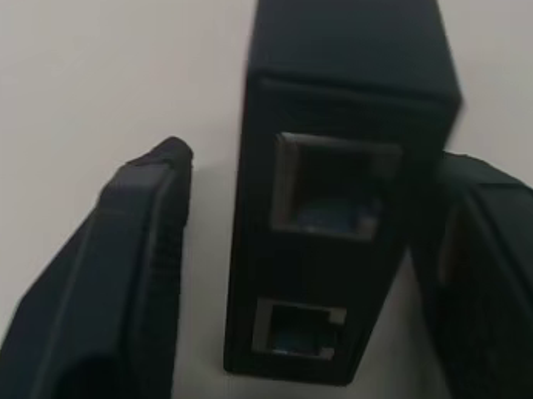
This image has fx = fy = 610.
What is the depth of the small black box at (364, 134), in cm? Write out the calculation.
Real span ~ 2.2 cm
Opposite edges: (242, 121), (444, 144)
Apparent span = sqrt((444 - 242)**2 + (144 - 121)**2) = 203 px
Distance = focal length * real span / apparent span = 610 * 2.2 / 203 = 6.6 cm
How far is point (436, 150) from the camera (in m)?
0.07
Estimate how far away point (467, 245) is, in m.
0.07
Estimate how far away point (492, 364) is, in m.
0.07
